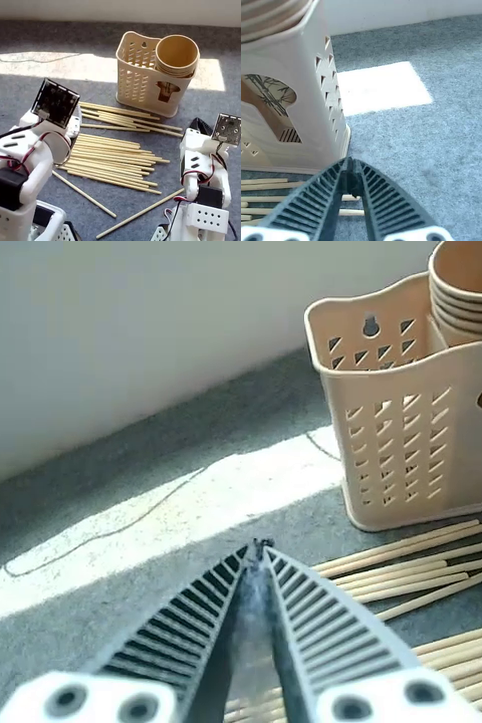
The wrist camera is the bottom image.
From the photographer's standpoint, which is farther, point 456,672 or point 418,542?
point 418,542

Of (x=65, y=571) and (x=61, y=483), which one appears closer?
(x=65, y=571)

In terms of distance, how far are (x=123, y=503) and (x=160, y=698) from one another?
1.244 ft

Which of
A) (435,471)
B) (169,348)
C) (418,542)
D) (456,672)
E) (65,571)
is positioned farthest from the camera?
(169,348)

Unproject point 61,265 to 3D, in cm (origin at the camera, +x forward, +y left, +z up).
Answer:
(38.6, 14.8, 17.9)

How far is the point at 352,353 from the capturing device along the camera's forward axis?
0.30 metres

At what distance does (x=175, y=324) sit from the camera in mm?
455

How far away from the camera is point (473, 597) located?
29.0 centimetres

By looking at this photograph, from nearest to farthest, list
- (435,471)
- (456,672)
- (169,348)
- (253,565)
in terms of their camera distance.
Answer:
(253,565) → (456,672) → (435,471) → (169,348)

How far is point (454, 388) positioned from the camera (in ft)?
0.77

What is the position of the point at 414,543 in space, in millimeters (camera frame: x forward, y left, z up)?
(323, -126, -45)

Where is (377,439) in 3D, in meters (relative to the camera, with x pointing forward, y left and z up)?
(0.268, -0.082, 0.026)

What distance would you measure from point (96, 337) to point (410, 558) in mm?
344

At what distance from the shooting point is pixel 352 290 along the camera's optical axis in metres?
0.48

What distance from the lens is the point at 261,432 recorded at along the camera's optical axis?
1.473 feet

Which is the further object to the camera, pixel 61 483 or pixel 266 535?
pixel 61 483

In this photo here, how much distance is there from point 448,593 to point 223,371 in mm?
332

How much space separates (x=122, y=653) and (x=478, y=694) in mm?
243

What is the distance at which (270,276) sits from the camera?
1.472ft

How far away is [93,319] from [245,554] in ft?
1.21

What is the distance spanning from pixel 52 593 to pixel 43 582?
1.8 cm

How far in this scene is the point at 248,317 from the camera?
0.47 m

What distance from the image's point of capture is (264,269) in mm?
442
